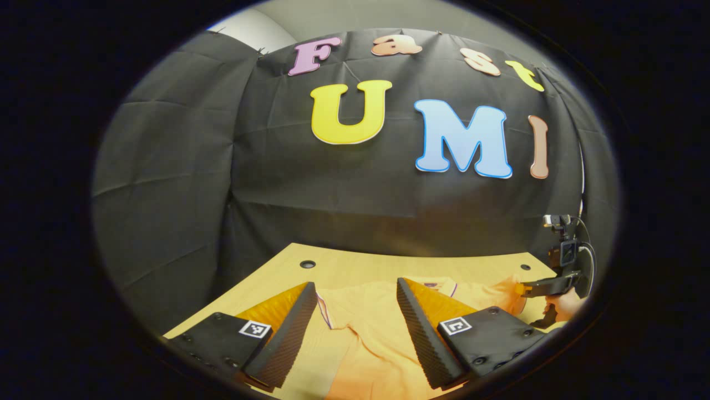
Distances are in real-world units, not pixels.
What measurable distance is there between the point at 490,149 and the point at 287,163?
59.2cm

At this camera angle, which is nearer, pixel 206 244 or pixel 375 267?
pixel 375 267

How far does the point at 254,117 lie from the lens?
0.479 metres

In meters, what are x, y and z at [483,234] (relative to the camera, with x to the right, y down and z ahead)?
(0.382, 0.104, 0.416)

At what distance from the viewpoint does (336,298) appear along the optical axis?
261 millimetres

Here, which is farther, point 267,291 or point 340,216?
point 340,216

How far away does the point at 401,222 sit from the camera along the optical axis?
46.0 cm

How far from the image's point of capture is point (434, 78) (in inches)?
13.98

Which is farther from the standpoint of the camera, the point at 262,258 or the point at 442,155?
the point at 262,258

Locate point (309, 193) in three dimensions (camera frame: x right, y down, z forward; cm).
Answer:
(-13.1, -3.5, 49.7)

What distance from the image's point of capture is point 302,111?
450 millimetres

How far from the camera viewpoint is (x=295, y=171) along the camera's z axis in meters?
0.492

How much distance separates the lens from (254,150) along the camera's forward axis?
0.504 metres

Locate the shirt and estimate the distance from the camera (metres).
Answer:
(360, 328), 0.194 metres

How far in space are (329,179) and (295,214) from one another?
0.540 feet

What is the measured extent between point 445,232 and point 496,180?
231 millimetres

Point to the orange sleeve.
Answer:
[507,294]

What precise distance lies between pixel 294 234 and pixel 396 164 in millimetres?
382

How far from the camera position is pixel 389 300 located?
0.258 metres
